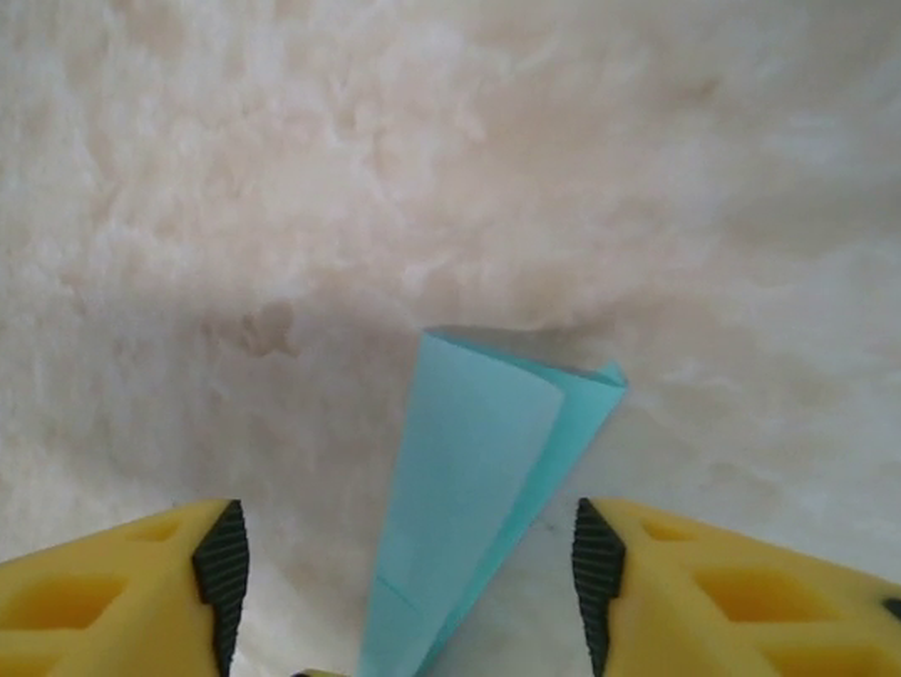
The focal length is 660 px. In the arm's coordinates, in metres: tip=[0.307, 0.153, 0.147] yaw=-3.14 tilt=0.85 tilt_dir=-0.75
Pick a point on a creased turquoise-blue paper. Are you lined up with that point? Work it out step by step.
Creased turquoise-blue paper: pixel (498, 426)
Where the gripper would land if lowered straight down: (702, 428)
Offset right in the picture ≈ -0.068 m
Offset up in the picture ≈ -0.004 m
Picture right, in the arm's axes = (cos(yaw), sin(yaw)) = (cos(-3.14), sin(-3.14)) = (-1.000, -0.002)
Picture up, in the arm's axes = (-sin(yaw), cos(yaw)) = (0.002, -1.000)
Move = offset right · picture right + offset up · picture up = -0.068 · (-1.000, -0.002) + (-0.004) · (0.002, -1.000) = (0.068, 0.004) m
New position = tip + move = (0.307, 0.153) + (0.068, 0.004) = (0.375, 0.157) m
Length of the move = √(0.068² + 0.004²) = 0.068 m
Lined up (within 0.02 m)? 0.068 ≥ 0.02, so no
